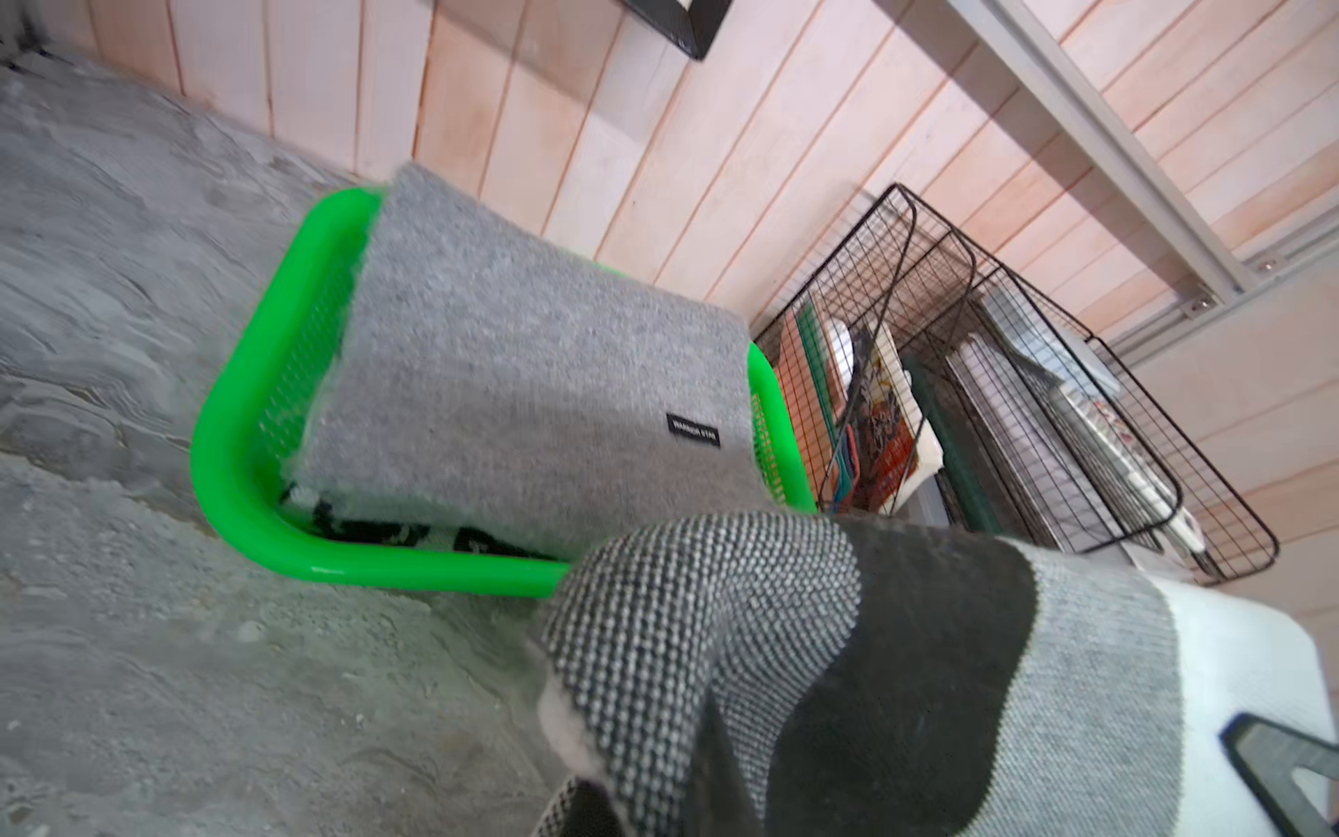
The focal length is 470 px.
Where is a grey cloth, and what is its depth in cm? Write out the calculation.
Pixel: (513, 370)
Endpoints: (345, 331), (756, 467)
Apparent span = √((756 − 345)² + (467 − 331)²) = 433 px
True span ≈ 26.4 cm
Depth = focal length × true span ÷ apparent span = 470 × 26.4 ÷ 433 = 28.7 cm
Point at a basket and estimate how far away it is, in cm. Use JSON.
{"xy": [253, 416], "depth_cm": 21.2}
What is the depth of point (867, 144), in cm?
47.8
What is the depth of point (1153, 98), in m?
0.46
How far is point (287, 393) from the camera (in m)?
0.24
